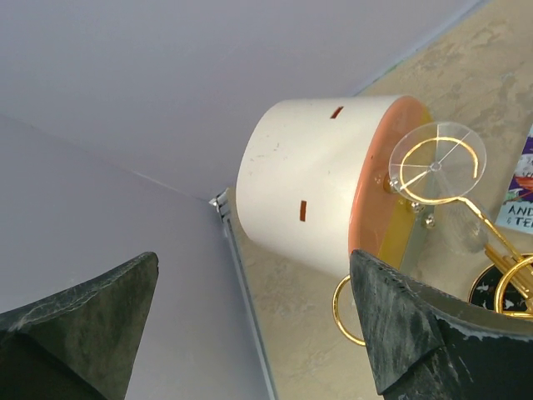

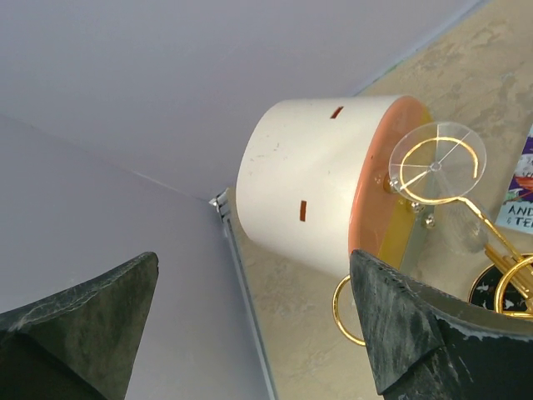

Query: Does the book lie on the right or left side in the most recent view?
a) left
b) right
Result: b) right
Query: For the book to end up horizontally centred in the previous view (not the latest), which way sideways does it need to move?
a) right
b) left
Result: b) left
